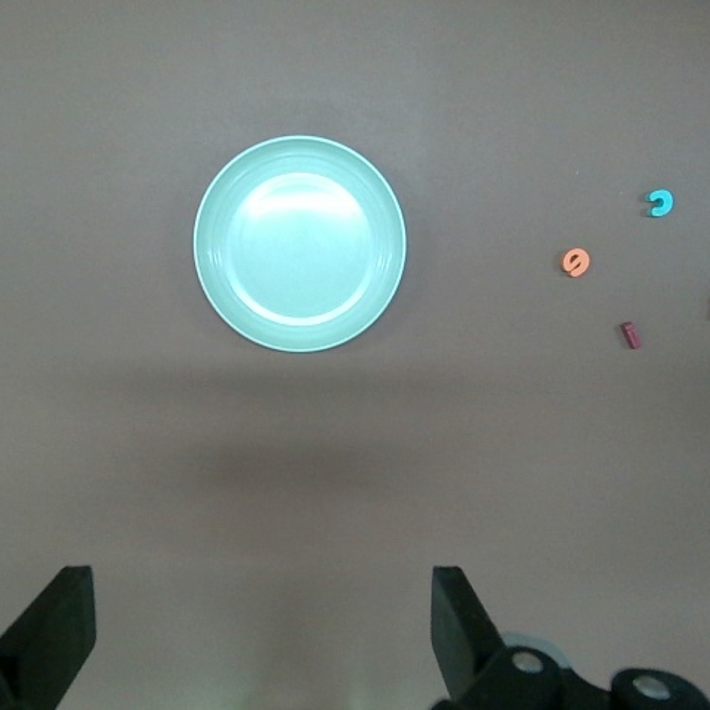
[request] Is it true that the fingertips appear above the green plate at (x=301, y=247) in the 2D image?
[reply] no
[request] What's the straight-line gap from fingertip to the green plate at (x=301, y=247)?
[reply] 0.421m
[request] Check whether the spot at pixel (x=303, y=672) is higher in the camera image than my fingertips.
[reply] no
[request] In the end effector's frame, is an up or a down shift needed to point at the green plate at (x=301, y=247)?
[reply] up
